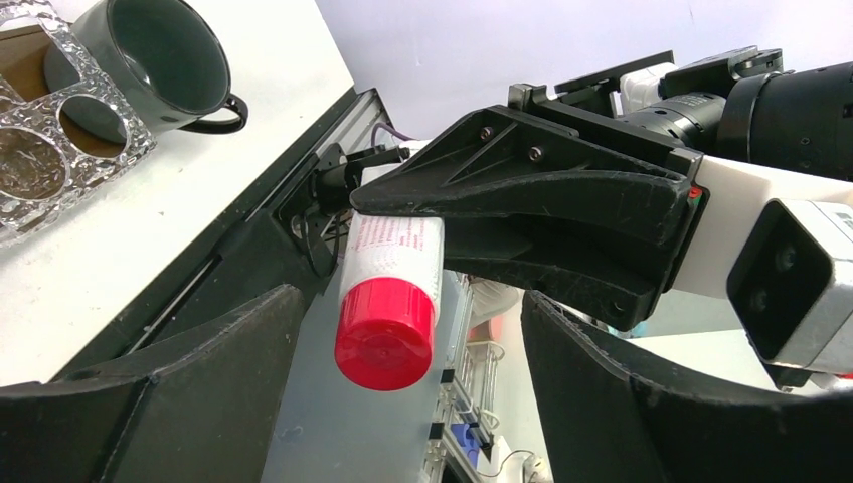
How much distance separates the camera from the dark mug? Measure in mm. Return JSON. -> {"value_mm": 326}
Which side of the fingers is the dark mug on, and how far over? Measure in mm. Return JSON. Count right as positive. -> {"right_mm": -206}
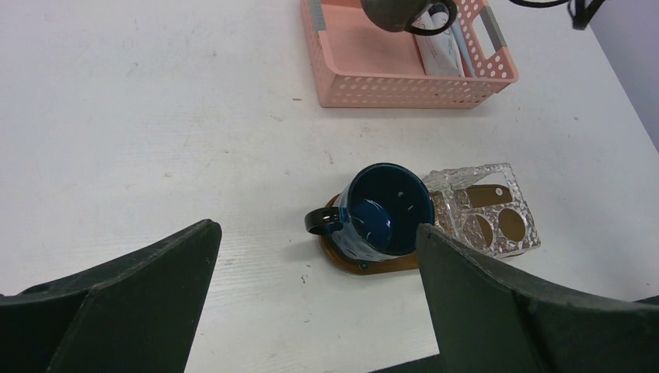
How much distance separates the camera from the pink basket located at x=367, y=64? Measure in mm. Return JSON. -> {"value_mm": 516}
Which side of the fingers is the pink basket on, and how far over? Measure in mm. Return JSON. Use signs: + is right. -> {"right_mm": 61}
